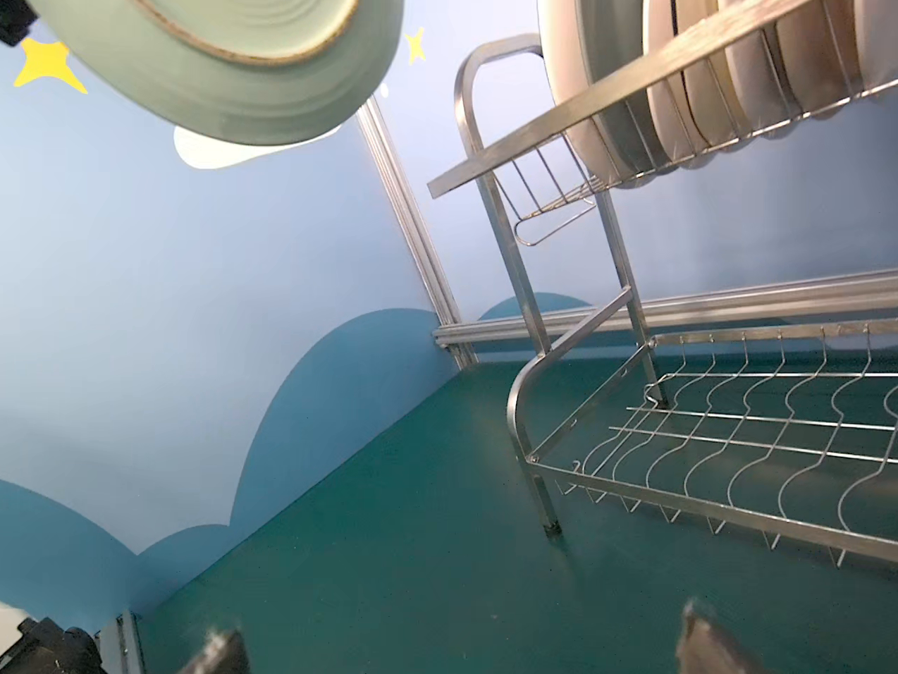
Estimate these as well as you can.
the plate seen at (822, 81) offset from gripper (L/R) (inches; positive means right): +6.6
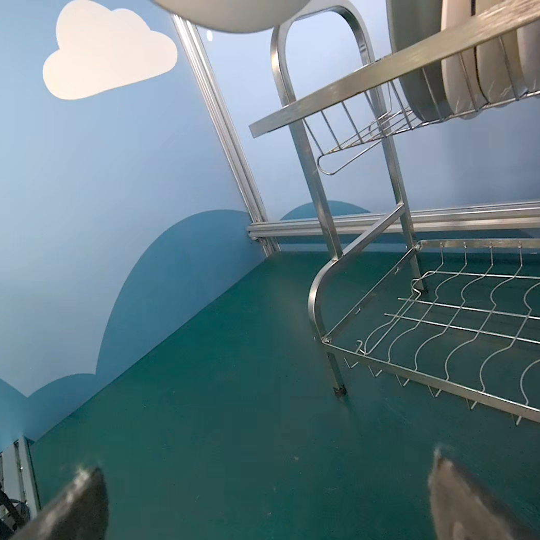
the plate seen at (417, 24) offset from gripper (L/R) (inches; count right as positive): +3.8
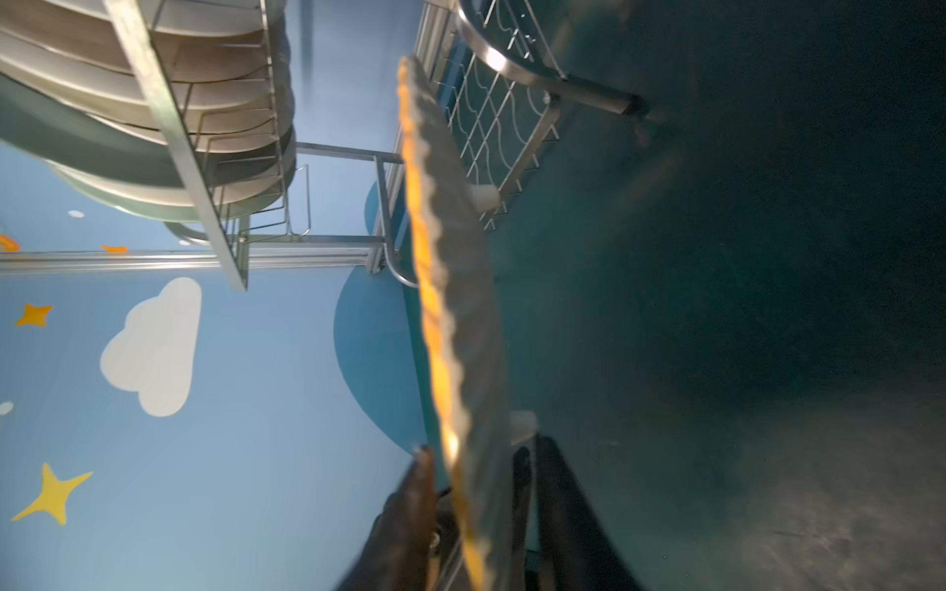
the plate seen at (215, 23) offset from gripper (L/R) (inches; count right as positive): -6.3
